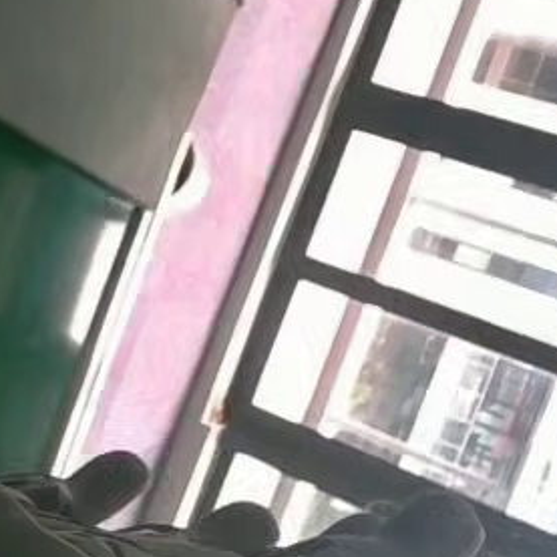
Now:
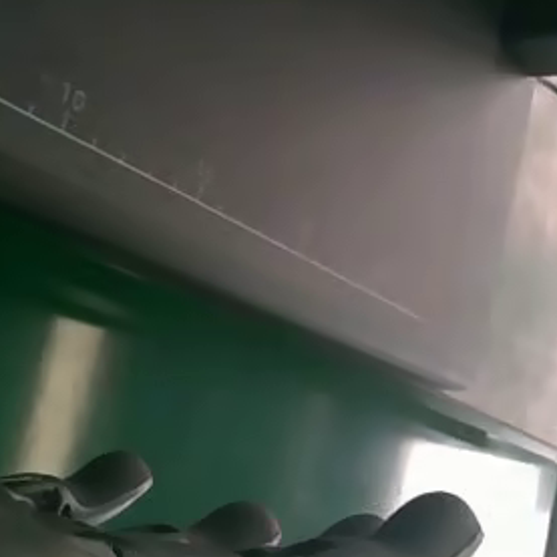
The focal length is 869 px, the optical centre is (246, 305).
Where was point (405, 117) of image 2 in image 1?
out of view
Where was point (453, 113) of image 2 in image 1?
out of view
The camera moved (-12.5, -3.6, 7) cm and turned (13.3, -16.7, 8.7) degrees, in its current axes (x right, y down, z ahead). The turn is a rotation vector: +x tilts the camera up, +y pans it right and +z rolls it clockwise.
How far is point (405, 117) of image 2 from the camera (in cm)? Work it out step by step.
Match in image 1: out of view, so can't triangulate
Estimated depth ≈ 30.4 cm
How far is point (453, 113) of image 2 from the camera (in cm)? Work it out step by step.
Match in image 1: out of view, so can't triangulate
Estimated depth ≈ 33.1 cm
